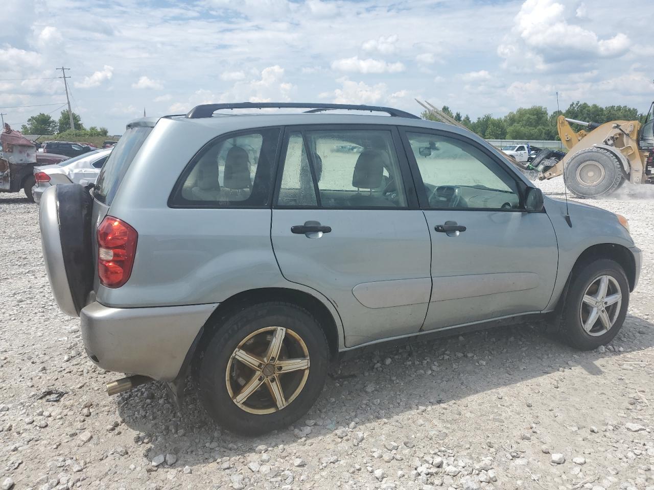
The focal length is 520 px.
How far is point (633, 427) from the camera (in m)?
3.119
